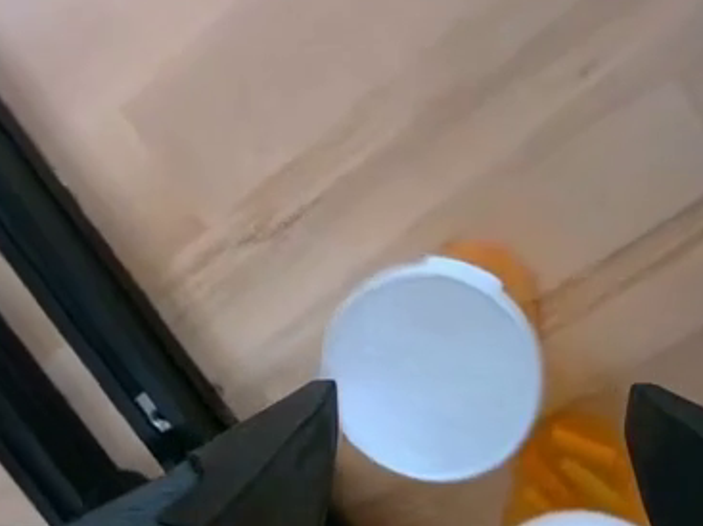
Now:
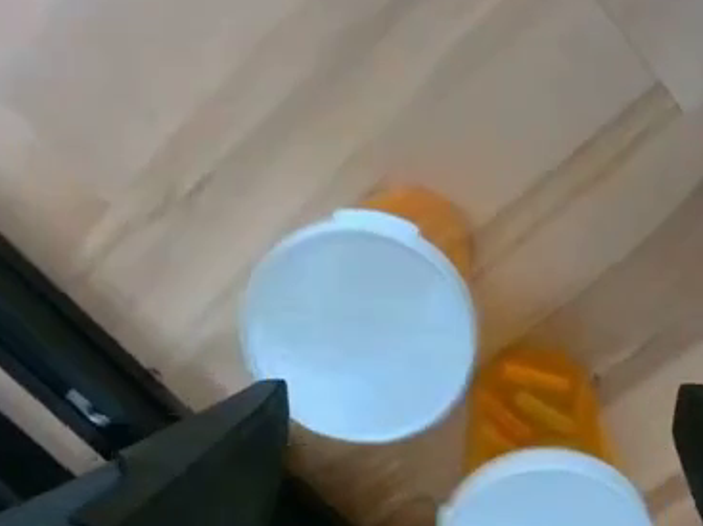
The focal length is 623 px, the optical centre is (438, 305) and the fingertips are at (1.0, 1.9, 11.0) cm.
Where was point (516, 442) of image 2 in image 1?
[560, 506]
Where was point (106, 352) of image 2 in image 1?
[177, 362]
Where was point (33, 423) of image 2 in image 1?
[96, 419]
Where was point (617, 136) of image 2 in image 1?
[692, 221]
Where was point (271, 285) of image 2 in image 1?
[358, 319]
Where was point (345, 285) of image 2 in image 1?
[428, 327]
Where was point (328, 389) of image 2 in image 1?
[391, 422]
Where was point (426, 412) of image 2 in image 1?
[480, 459]
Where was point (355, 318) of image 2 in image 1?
[429, 358]
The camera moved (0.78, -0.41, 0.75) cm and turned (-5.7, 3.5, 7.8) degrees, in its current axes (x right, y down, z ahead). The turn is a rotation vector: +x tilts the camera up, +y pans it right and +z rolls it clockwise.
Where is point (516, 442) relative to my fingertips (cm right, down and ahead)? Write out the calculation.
Same point in image 1: (560, 506)
Lens distortion: small
Without the rotation = (560, 506) rotated by (5.7, -3.5, -7.8) degrees = (539, 423)
Disparity in x = 539 − 516 = 23 px
Pixels from centre = 539 − 438 = 101 px
Depth = (focal length × move right − pixels from centre × move ahead) / disparity = (623 × 0.78 − 101 × 0.75) / 23 = (485.94 − 75.75) / 23 = 410.19 / 23 = 17.8 cm
Right of the camera = (x − centre x) × depth / focal length = (516 − 438) × 17.8 / 623 = 2.2 cm
Down from the camera = (y − centre y) × depth / focal length = (442 − 305) × 17.8 / 623 = 3.9 cm
From the fingertips = (right, down, depth) − fingertips = (2.2, 3.9, 17.8) − (1.0, 1.9, 11.0) = (1.2, 2.0, 6.8) cm
Would closing now pinch that exact spot? no
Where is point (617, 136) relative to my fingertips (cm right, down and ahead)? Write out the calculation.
Same point in image 1: (692, 221)
Lens distortion: small
Without the rotation = (692, 221) rotated by (5.7, -3.5, -7.8) degrees = (636, 128)
Disparity in x = 636 − 617 = 19 px
Pixels from centre = 636 − 438 = 198 px
Depth = (focal length × move right − pixels from centre × move ahead) / disparity = (623 × 0.78 − 198 × 0.75) / 19 = (485.94 − 148.5) / 19 = 337.44 / 19 = 17.8 cm
Right of the camera = (x − centre x) × depth / focal length = (617 − 438) × 17.8 / 623 = 5.1 cm
Down from the camera = (y − centre y) × depth / focal length = (136 − 305) × 17.8 / 623 = -4.8 cm
From the fingertips = (right, down, depth) − fingertips = (5.1, -4.8, 17.8) − (1.0, 1.9, 11.0) = (4.1, -6.7, 6.8) cm
Would closing now pinch that exact spot? no
